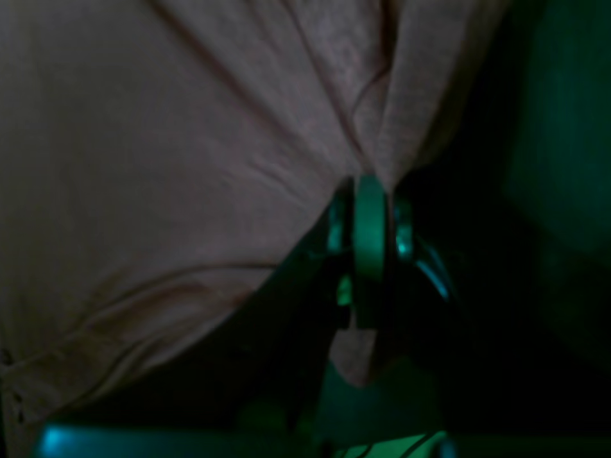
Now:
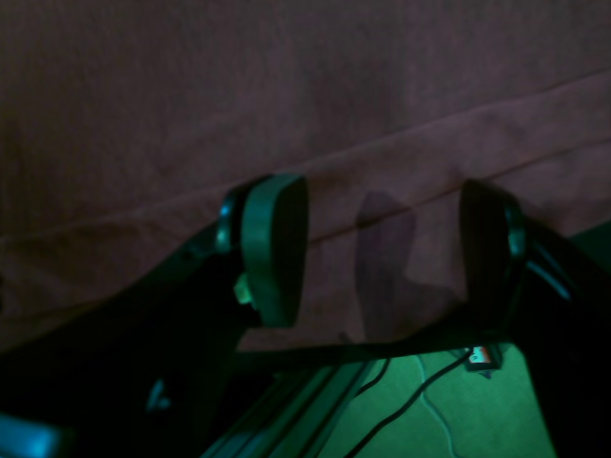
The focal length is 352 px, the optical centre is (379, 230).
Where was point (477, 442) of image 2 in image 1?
out of view
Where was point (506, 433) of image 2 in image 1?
out of view
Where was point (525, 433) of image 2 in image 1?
out of view
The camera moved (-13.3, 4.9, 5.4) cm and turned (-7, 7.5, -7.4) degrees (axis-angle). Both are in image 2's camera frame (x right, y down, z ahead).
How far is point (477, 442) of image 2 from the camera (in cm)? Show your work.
In image 1: out of view, so can't triangulate
Estimated depth ~ 107.9 cm
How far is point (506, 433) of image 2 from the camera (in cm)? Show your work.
In image 1: out of view, so can't triangulate
Estimated depth ~ 103.3 cm
